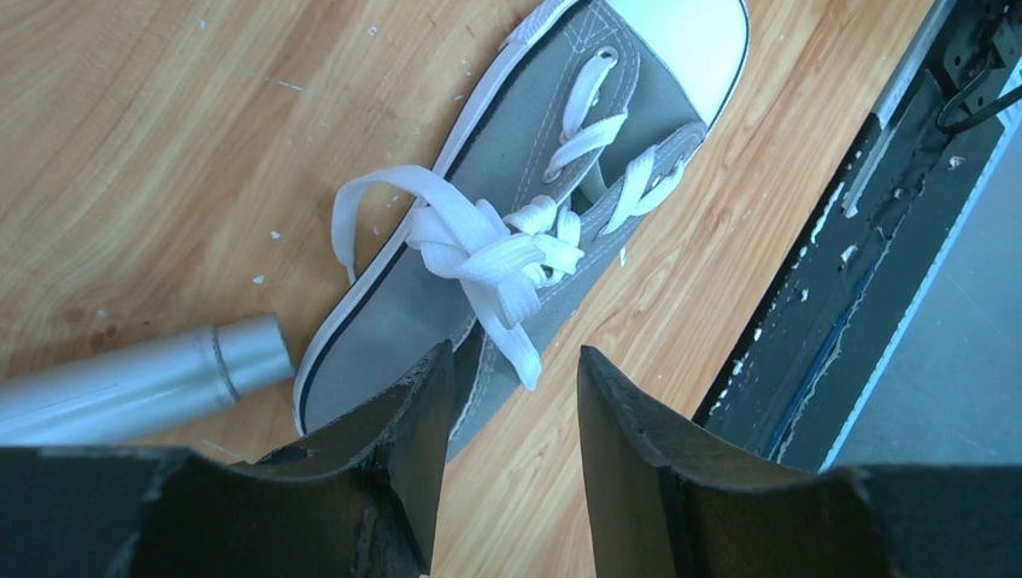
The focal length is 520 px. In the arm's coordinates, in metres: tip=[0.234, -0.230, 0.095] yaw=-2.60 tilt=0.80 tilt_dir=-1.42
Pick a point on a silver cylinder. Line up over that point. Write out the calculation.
Silver cylinder: at (118, 396)
Where the gripper would land: (498, 342)
Error right in the picture ≈ -0.111 m
Error up in the picture ≈ -0.020 m
Picture right, in the arm's axes = (cos(yaw), sin(yaw)) = (cos(-2.60), sin(-2.60)) = (-0.857, -0.516)
Picture up, in the arm's axes = (-sin(yaw), cos(yaw)) = (0.516, -0.857)
Move = error right * picture right + error up * picture up = -0.111 * (-0.857, -0.516) + (-0.020) * (0.516, -0.857) = (0.085, 0.074) m
Target = tip + move = (0.234, -0.230) + (0.085, 0.074) = (0.319, -0.156) m
Length of the move = sqrt(0.085^2 + 0.074^2) = 0.113 m
Already lined up (within 0.02 m)? 0.113 >= 0.02, so no
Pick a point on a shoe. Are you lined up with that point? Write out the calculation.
Shoe: at (598, 101)
Where the gripper would land: (498, 342)
Error right in the picture ≈ 0.047 m
Error up in the picture ≈ 0.080 m
Picture right, in the arm's axes = (cos(yaw), sin(yaw)) = (cos(-2.60), sin(-2.60)) = (-0.857, -0.516)
Picture up, in the arm's axes = (-sin(yaw), cos(yaw)) = (0.516, -0.857)
Move = error right * picture right + error up * picture up = 0.047 * (-0.857, -0.516) + 0.080 * (0.516, -0.857) = (0.001, -0.093) m
Target = tip + move = (0.234, -0.230) + (0.001, -0.093) = (0.235, -0.323) m
Length of the move = sqrt(0.001^2 + (-0.093)^2) = 0.093 m
Lined up (within 0.02 m)? 0.093 >= 0.02, so no
